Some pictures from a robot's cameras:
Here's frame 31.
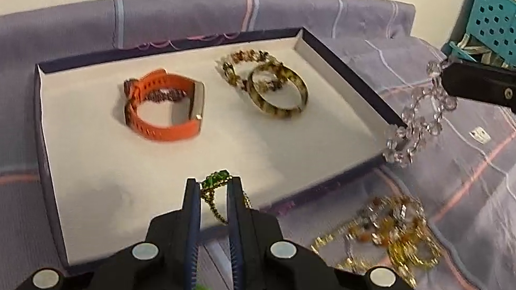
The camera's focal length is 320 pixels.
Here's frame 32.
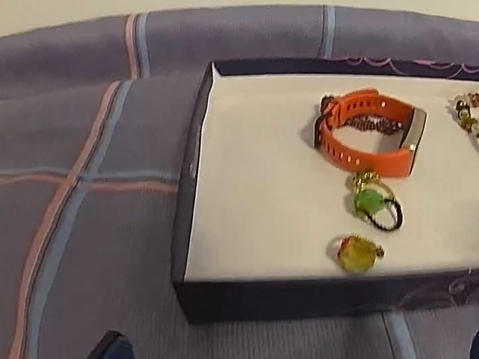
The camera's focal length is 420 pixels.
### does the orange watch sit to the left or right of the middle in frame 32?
right

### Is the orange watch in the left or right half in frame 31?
left

